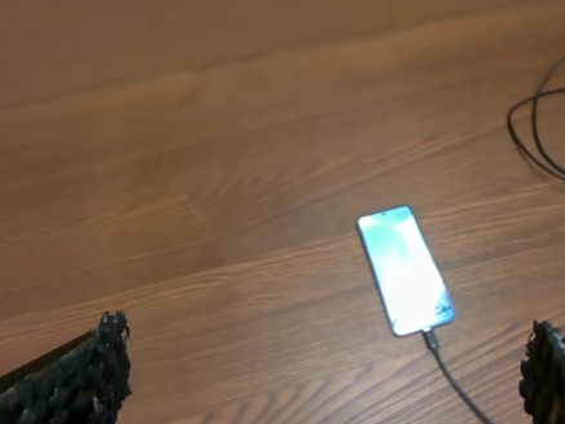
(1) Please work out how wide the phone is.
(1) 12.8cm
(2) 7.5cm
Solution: (2) 7.5cm
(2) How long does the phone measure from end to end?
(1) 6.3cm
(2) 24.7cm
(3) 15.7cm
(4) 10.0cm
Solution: (3) 15.7cm
